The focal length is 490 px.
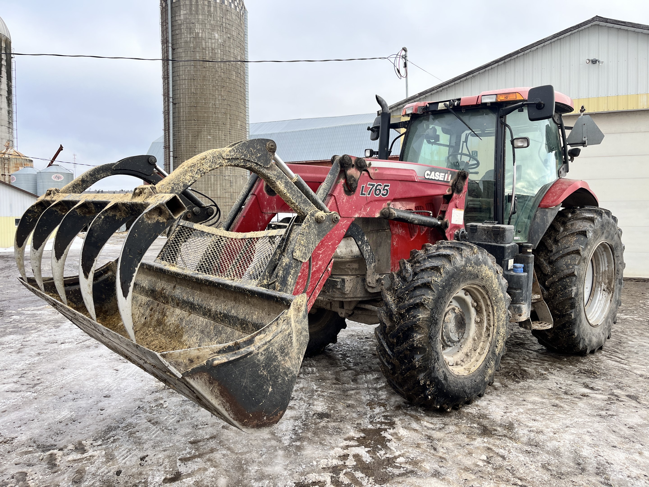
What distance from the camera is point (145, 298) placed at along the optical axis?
138 inches

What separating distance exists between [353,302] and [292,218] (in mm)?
1021

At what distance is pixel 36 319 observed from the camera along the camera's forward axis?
624 cm

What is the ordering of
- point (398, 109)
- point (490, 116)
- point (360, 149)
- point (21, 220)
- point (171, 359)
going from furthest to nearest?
point (360, 149), point (398, 109), point (490, 116), point (21, 220), point (171, 359)

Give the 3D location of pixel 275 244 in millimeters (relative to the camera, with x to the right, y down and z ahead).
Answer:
(-289, 5, 2920)

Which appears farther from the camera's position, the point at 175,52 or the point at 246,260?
the point at 175,52

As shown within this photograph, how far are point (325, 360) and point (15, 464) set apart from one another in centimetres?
244

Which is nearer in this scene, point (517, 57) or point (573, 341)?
point (573, 341)

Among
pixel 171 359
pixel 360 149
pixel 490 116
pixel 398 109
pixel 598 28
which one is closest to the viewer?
pixel 171 359

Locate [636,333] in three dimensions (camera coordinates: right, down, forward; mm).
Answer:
(3370, 971, 5348)

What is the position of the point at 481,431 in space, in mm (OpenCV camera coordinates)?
(960, 1144, 3014)

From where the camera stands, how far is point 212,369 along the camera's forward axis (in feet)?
6.81

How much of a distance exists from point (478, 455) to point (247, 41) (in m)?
10.3

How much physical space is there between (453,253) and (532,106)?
1471 mm

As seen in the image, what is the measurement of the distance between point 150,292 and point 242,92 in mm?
8174

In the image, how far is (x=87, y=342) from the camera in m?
5.14

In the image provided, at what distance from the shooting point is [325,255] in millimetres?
2963

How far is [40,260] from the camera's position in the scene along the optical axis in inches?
120

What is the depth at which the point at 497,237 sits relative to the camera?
3.85 metres

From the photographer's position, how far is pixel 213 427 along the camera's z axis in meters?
3.06

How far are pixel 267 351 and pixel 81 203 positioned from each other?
4.16ft

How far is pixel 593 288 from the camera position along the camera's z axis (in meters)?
4.94

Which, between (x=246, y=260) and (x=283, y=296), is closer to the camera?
(x=283, y=296)
